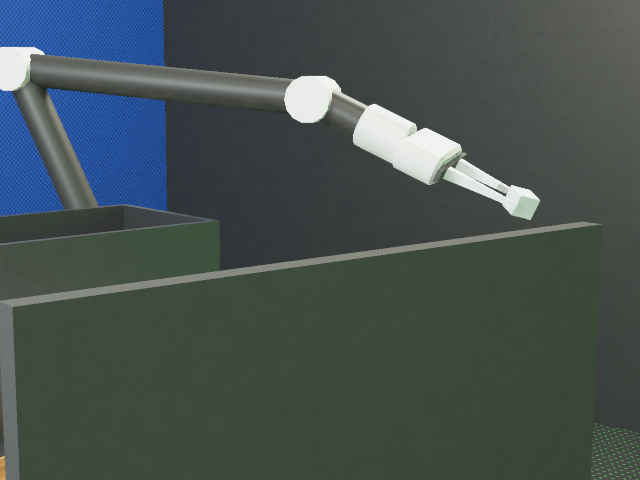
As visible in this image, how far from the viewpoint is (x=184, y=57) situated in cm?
515.4

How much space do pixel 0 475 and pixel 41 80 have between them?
0.58 m

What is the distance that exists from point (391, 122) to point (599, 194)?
2856mm

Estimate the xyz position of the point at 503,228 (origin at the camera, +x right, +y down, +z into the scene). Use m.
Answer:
(0.705, -0.044, 4.290)

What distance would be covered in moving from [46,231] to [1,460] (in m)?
0.35

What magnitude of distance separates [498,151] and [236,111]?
1.32m

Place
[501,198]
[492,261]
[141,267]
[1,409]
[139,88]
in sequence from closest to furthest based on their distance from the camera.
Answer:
[492,261]
[1,409]
[141,267]
[501,198]
[139,88]

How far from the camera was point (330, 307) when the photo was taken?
2.509 ft

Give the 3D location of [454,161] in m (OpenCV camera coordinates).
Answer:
(0.162, -0.095, 1.346)

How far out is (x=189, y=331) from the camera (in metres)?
0.69

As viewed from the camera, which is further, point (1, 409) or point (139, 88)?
point (139, 88)

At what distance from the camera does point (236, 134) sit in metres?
5.03

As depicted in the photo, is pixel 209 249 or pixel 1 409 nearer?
pixel 1 409

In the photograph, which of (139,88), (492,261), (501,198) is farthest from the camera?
(139,88)

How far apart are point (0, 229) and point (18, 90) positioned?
0.24 metres

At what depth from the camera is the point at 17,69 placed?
144.9cm

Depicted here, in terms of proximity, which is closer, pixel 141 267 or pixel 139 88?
pixel 141 267

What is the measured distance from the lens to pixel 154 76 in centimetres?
141.6

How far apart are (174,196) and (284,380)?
4.61m

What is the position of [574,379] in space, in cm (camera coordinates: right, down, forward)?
(21.6, 11.8, 94.6)

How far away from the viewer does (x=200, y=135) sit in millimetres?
5156

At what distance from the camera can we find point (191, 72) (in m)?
1.41

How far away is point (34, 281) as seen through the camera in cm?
113.0
